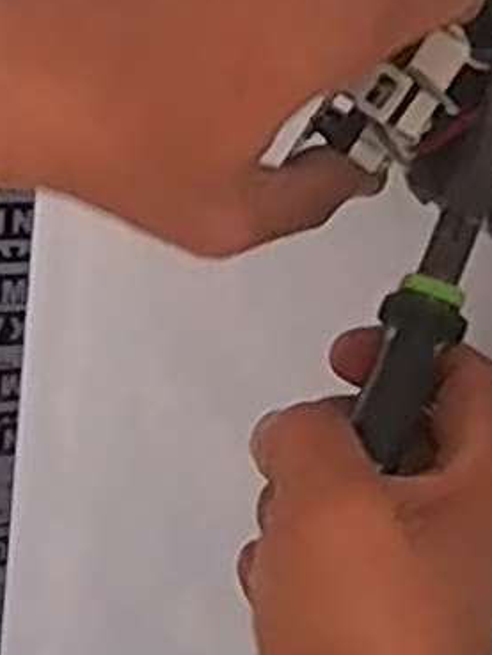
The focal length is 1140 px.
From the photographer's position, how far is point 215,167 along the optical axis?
28.1cm

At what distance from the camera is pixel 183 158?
0.28m

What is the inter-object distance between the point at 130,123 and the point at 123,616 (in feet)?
1.34

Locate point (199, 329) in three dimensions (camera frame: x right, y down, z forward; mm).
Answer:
(-22, 1, 537)

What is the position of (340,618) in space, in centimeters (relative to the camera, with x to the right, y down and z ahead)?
(2.2, 6.9, 27.0)

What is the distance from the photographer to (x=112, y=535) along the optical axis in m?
0.61

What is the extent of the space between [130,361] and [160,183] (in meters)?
0.29

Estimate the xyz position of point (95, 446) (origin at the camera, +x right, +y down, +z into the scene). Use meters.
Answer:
(-0.081, 0.064, 0.606)

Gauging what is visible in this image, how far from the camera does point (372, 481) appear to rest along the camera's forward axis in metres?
0.28

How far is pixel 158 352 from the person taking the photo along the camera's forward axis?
0.55m

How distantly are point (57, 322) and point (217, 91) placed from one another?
0.38 metres

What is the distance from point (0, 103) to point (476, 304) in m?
0.15

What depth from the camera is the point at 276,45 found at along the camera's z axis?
268mm

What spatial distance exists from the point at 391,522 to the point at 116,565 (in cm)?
37.2

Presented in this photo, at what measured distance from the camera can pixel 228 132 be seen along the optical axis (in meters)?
0.28

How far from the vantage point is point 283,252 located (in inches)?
20.41

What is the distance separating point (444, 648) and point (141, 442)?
306mm

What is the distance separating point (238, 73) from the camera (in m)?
0.27
